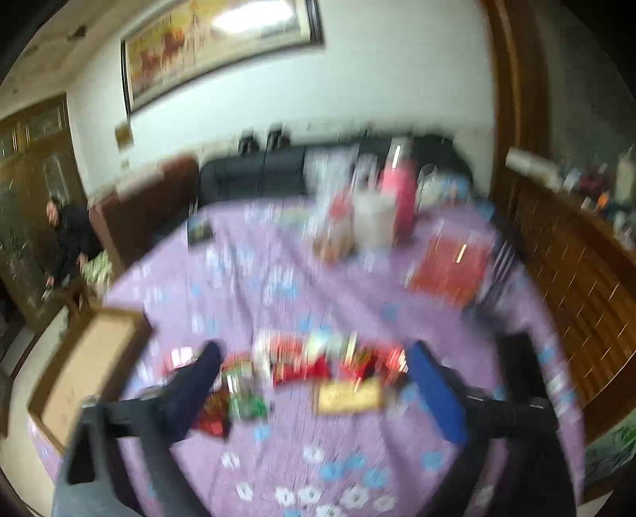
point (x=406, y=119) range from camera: 1.31 metres
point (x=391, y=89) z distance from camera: 1.20 metres
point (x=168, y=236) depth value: 1.28 metres
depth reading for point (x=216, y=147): 1.63 metres
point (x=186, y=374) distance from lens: 0.07 metres
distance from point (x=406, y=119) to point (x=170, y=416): 1.77 metres
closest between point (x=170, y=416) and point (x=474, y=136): Point (x=170, y=416)
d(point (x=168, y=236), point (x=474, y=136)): 2.13 metres
